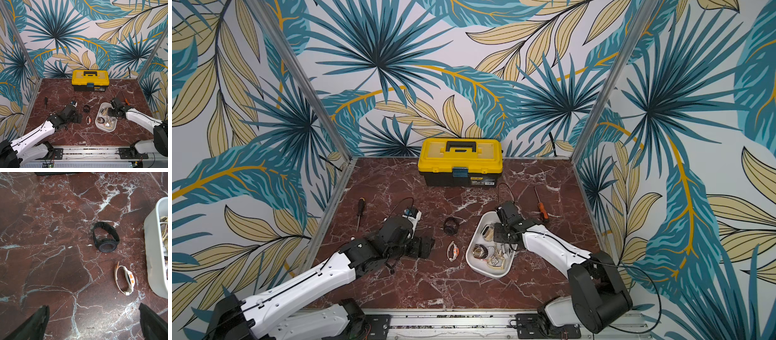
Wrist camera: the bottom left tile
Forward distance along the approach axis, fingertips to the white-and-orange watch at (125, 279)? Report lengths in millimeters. 125
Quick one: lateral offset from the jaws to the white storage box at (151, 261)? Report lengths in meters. right by 0.143
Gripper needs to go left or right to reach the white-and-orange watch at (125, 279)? right
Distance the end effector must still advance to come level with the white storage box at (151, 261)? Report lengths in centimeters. 13.8
